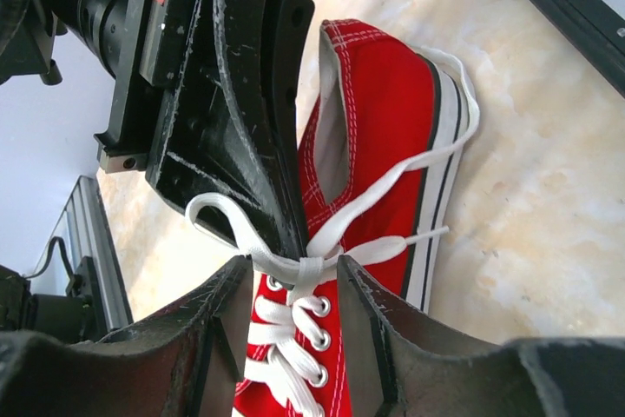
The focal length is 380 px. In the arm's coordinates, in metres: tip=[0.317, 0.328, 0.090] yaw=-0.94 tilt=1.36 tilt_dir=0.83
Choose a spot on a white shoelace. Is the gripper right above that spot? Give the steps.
White shoelace: at (290, 369)
Spot straight below the gripper: (306, 266)
Offset right in the image ≈ -0.034 m
Offset up in the image ≈ -0.040 m
Image right, in the arm's axes = (cos(yaw), sin(yaw)) = (cos(-0.94), sin(-0.94)) = (0.590, -0.808)
Image up, in the arm's axes = (-sin(yaw), cos(yaw)) = (0.808, 0.590)
Move = offset right × image right + offset up × image up = -0.034 × (0.590, -0.808) + (-0.040) × (0.808, 0.590) = (-0.052, 0.004) m
Target = tip + move = (0.317, 0.328) + (-0.052, 0.004) = (0.265, 0.332) m
Distance to move = √((-0.052)² + 0.004²) = 0.052 m
Lined up (within 0.02 m)? 0.052 ≥ 0.02, so no
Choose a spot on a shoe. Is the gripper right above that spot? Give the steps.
Shoe: at (392, 123)
Spot straight below the gripper: (306, 266)
Offset right in the image ≈ 0.034 m
Offset up in the image ≈ 0.067 m
Image right, in the arm's axes = (cos(yaw), sin(yaw)) = (cos(-0.94), sin(-0.94)) = (0.590, -0.808)
Image up, in the arm's axes = (-sin(yaw), cos(yaw)) = (0.808, 0.590)
Move = offset right × image right + offset up × image up = 0.034 × (0.590, -0.808) + 0.067 × (0.808, 0.590) = (0.074, 0.012) m
Target = tip + move = (0.317, 0.328) + (0.074, 0.012) = (0.391, 0.340) m
Distance to move = √(0.074² + 0.012²) = 0.075 m
Lined up (within 0.02 m)? 0.075 ≥ 0.02, so no
